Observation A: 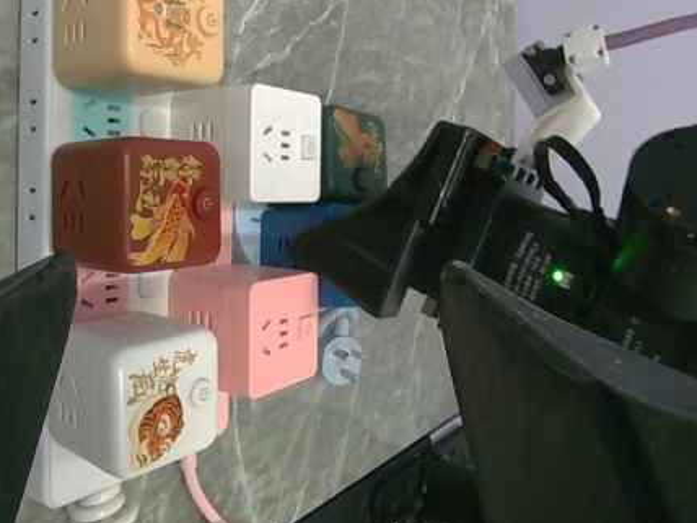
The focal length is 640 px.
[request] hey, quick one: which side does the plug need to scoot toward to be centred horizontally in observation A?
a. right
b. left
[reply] a
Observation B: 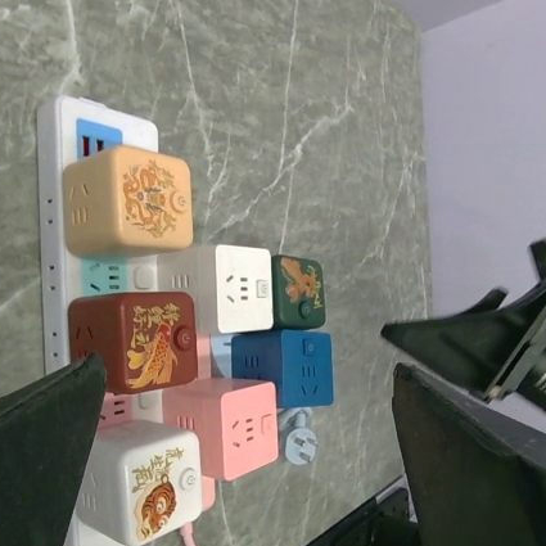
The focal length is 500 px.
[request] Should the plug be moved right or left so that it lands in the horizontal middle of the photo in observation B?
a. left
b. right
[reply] b
